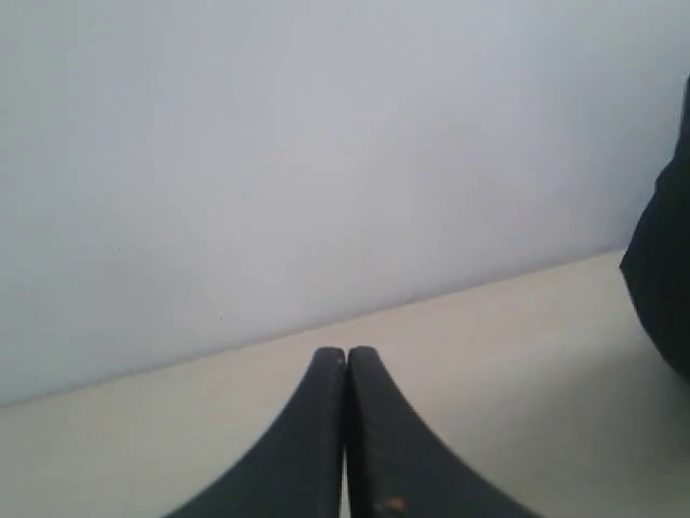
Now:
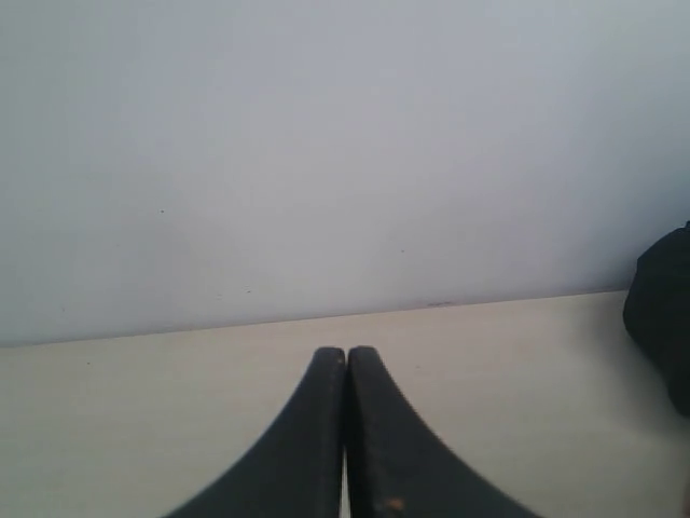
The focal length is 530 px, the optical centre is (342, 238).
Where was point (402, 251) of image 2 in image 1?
[371, 254]
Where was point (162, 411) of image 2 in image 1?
[148, 453]
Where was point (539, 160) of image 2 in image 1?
[491, 145]
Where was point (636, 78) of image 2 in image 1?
[571, 53]
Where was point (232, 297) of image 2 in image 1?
[207, 325]
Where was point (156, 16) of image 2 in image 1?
[88, 54]
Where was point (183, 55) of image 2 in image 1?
[121, 90]
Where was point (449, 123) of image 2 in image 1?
[397, 121]
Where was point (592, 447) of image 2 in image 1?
[578, 421]
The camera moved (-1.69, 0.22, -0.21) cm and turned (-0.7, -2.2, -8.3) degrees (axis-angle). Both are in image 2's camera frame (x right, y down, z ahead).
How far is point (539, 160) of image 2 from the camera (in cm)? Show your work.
In image 1: (491, 145)
Lens distortion: small
Without the rotation = (491, 145) rotated by (0.7, 2.2, 8.3) degrees = (526, 161)
Disparity in x = 526 - 539 = -13 px
Pixels from centre = 526 - 342 = 184 px
Depth = (focal length * move right - pixels from centre * move ahead) / disparity = (530 * (-1.69) - 184 * (-0.21)) / (-13) = (-895.7 - (-38.64)) / (-13) = -857.06 / (-13) = 65.9 cm
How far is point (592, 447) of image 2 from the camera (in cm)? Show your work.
In image 1: (578, 421)
Lens distortion: small
Without the rotation = (578, 421) rotated by (0.7, 2.2, 8.3) degrees = (573, 451)
Disparity in x = 573 - 592 = -19 px
Pixels from centre = 573 - 342 = 231 px
Depth = (focal length * move right - pixels from centre * move ahead) / disparity = (530 * (-1.69) - 231 * (-0.21)) / (-19) = (-895.7 - (-48.51)) / (-19) = -847.19 / (-19) = 44.6 cm
